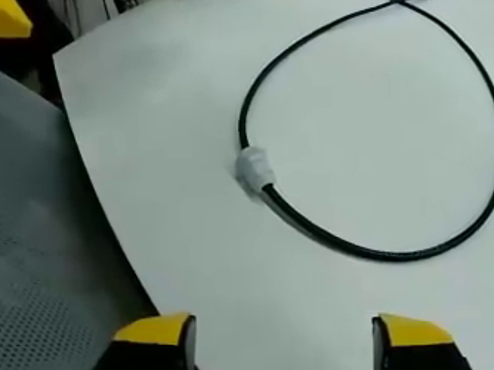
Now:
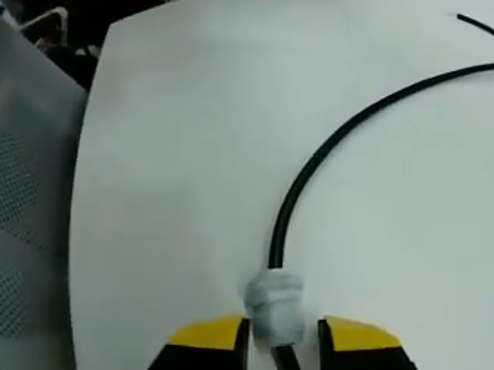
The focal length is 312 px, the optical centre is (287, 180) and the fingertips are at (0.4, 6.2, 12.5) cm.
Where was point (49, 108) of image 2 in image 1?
[39, 126]
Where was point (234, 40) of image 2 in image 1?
[163, 46]
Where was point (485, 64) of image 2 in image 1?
[351, 13]
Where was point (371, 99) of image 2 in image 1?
[268, 62]
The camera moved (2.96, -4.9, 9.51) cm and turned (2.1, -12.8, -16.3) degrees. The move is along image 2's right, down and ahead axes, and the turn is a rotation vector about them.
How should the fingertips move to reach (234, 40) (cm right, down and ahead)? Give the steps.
In image 1: (163, 46)
Lens distortion: too large to triangulate
Estimated depth ≈ 27.5 cm
Right of the camera ≈ -5.1 cm
Down from the camera ≈ -13.4 cm
From the fingertips = (right, down, depth) - fingertips = (-5.1, -13.4, 27.5) - (0.4, 6.2, 12.5) = (-5.5, -19.6, 15.0) cm
Between the fingers? no
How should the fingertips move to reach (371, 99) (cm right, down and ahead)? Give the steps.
In image 1: (268, 62)
Lens distortion: too large to triangulate
Estimated depth ≈ 21.1 cm
Right of the camera ≈ 6.0 cm
Down from the camera ≈ -5.8 cm
From the fingertips = (right, down, depth) - fingertips = (6.0, -5.8, 21.1) - (0.4, 6.2, 12.5) = (5.6, -12.0, 8.6) cm
Between the fingers? no
